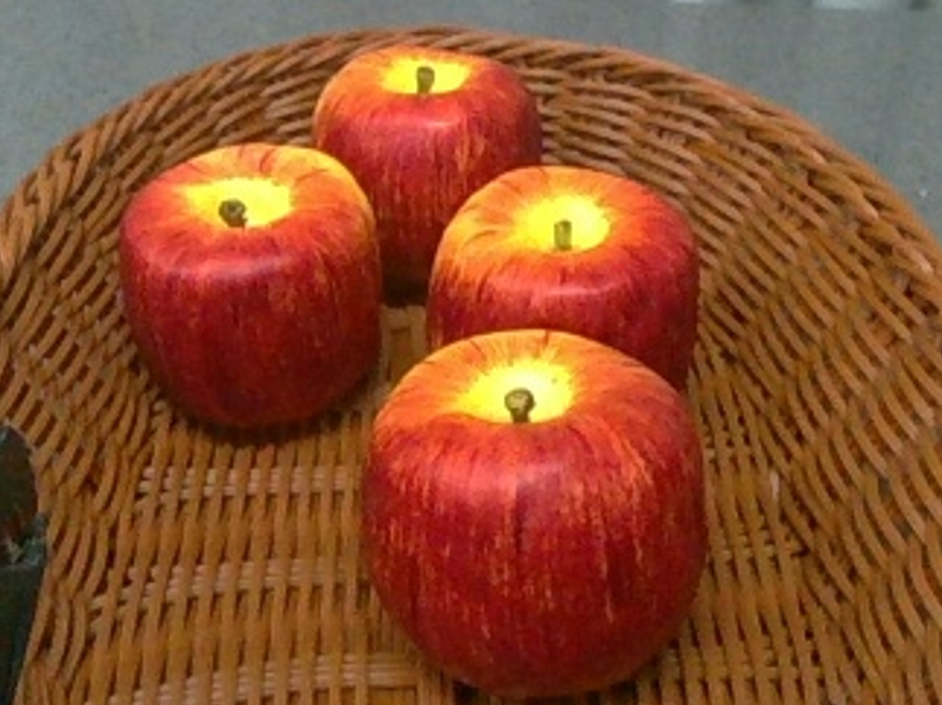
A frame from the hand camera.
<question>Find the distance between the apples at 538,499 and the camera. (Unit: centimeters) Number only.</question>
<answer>21.2</answer>
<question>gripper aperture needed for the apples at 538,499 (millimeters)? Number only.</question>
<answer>66</answer>
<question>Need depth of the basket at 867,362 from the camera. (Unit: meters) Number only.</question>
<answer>0.284</answer>
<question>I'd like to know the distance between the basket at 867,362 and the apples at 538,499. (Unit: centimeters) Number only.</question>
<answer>11.6</answer>
